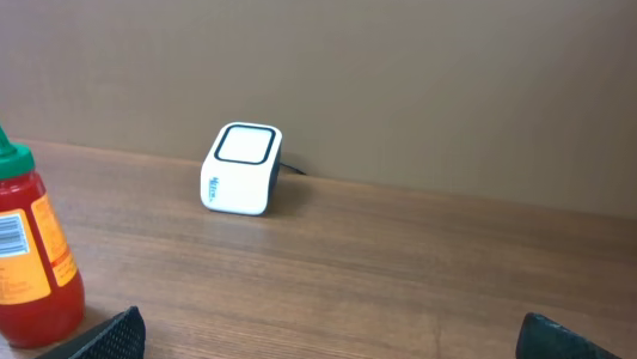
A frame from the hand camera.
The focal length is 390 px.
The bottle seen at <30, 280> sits 10.9 in from the gripper's fingertips.
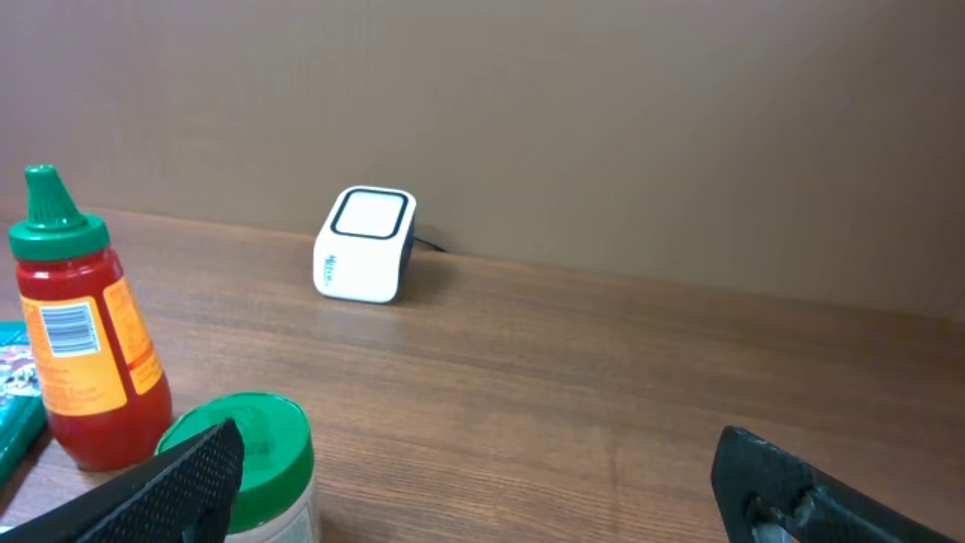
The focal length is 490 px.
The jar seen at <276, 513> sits 6.0 in from the gripper's fingertips.
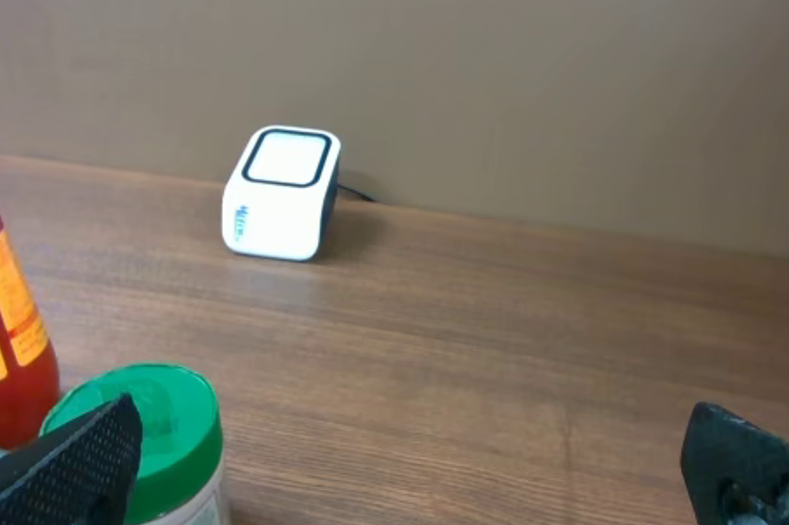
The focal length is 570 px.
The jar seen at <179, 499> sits 6.0 in from the gripper's fingertips.
